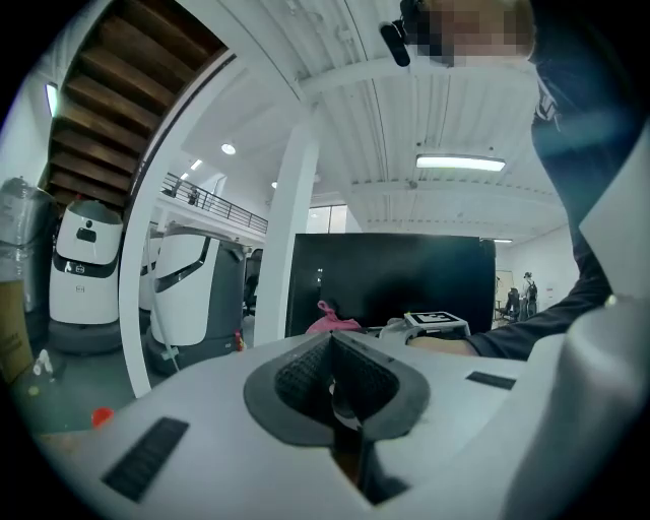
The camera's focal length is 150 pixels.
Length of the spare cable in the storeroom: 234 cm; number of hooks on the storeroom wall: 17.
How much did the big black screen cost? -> Can't tell from the photo.
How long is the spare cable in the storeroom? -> The spare cable in the storeroom is 234 cm long.
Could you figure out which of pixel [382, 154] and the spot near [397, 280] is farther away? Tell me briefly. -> Pixel [382, 154] is more distant.
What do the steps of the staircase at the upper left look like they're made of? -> Dark brown wood, it seems.
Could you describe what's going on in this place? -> This is a bright indoor space with a white ceiling, strip lights and a staircase at the upper left. Large white and dark grey machines stand on the left, and a big black screen is in the middle behind a pale surface. A person in dark clothing leans in from the right, with a hand near some items in front of the screen.
